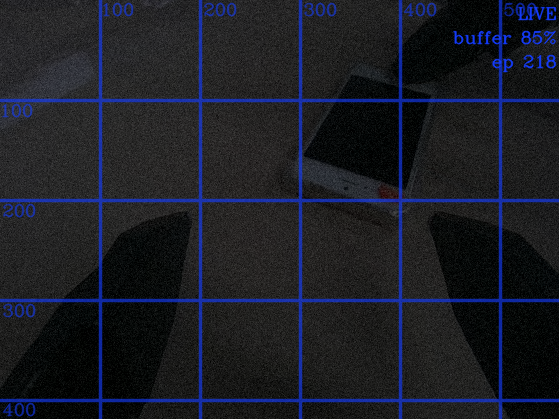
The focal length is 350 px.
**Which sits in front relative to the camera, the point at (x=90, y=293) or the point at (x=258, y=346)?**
point at (x=90, y=293)

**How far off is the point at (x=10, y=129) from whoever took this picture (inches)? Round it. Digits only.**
6

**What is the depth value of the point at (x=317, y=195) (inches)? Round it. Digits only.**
6

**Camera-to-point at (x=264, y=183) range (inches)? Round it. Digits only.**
6

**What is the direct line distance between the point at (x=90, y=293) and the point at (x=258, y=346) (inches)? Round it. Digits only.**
2

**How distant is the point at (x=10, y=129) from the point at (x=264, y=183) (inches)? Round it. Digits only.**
5

